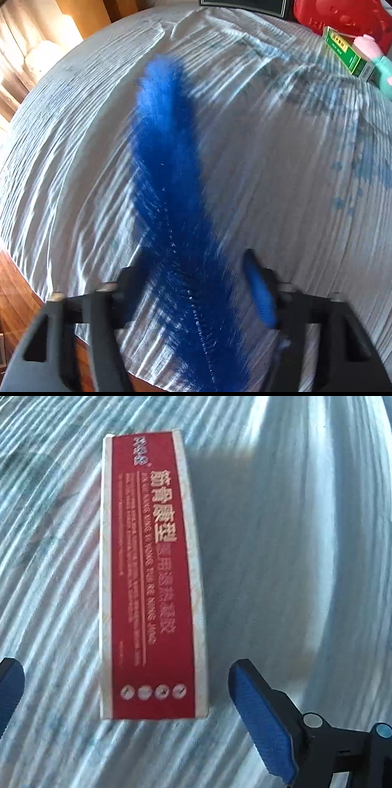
Prompt: The point at (223, 705) — depth?
1. 13.8 cm
2. 7.6 cm
3. 4.2 cm
4. 25.0 cm
Response: 1

Prompt: Estimate the distance between the camera and the point at (120, 549).
1. 3.8 cm
2. 6.6 cm
3. 11.6 cm
4. 2.2 cm
Response: 3

Prompt: Estimate the camera's range to the point at (19, 728).
1. 12.2 cm
2. 53.1 cm
3. 25.4 cm
Response: 1

Prompt: How far is the point at (179, 687) from me, looking through this camera?
1. 1.4 cm
2. 5.4 cm
3. 2.8 cm
4. 10.4 cm
Response: 4

Prompt: Length of the straight line joining the point at (19, 728) and the point at (120, 549)?
1. 2.7 cm
2. 4.3 cm
3. 11.5 cm
4. 7.0 cm
Response: 3

